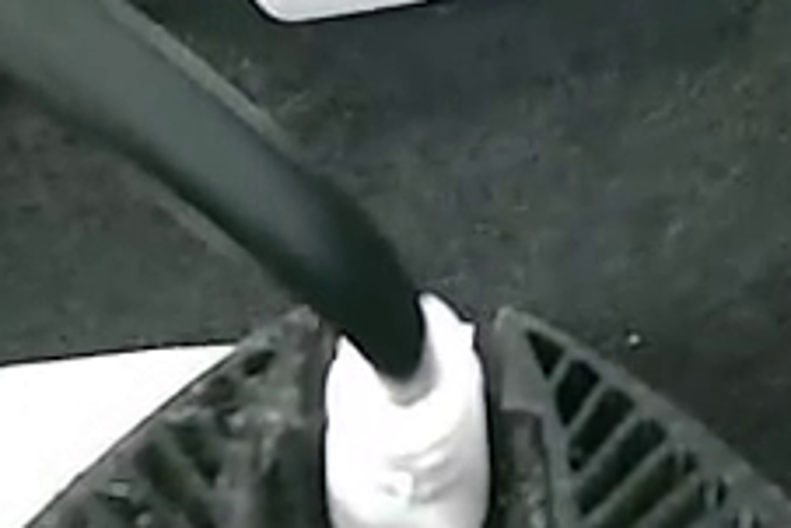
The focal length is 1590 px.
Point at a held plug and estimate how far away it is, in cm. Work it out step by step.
Position in the image: (393, 526)
Edge pixels: (327, 487), (489, 458)
Span in the image = √((489 - 327)² + (487 - 458)²) = 165 px
True span ≈ 1.2 cm
Distance = focal length × true span / span in the image = 1590 × 1.2 / 165 = 11.6 cm
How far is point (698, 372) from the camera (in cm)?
15.5
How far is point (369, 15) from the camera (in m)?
0.160
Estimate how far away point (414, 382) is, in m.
0.115
